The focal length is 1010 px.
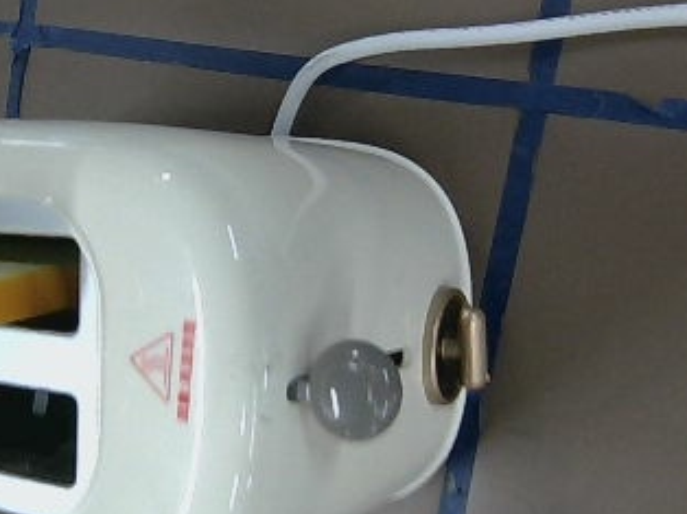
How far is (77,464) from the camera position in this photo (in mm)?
264

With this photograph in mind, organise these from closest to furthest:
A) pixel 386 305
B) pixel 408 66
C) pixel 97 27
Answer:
pixel 386 305 < pixel 408 66 < pixel 97 27

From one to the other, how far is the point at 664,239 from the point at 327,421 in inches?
6.31

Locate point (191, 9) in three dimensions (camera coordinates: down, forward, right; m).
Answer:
(-0.104, 0.426, -0.064)

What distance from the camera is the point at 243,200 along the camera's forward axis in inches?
10.02

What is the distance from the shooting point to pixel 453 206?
0.38m

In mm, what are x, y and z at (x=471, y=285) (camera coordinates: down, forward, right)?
(11, 378, 47)

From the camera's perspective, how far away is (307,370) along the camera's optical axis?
251 mm

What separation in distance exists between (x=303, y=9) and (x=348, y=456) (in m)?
0.20

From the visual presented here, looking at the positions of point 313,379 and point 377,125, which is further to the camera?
point 377,125

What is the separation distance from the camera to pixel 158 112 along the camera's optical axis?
17.09 inches

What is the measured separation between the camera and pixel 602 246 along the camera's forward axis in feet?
1.18

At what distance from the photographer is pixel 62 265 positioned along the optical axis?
0.903ft

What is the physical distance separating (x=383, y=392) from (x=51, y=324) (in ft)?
0.32

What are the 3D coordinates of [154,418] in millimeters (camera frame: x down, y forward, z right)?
(40, 246, -47)

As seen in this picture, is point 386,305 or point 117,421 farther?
point 386,305

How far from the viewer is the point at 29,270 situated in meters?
0.27

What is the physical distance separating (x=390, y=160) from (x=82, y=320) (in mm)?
143

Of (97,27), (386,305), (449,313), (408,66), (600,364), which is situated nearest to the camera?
(386,305)

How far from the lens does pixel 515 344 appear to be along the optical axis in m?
0.37

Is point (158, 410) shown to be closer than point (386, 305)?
Yes

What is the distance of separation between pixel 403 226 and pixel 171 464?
11.5 centimetres

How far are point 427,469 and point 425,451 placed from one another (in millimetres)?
22
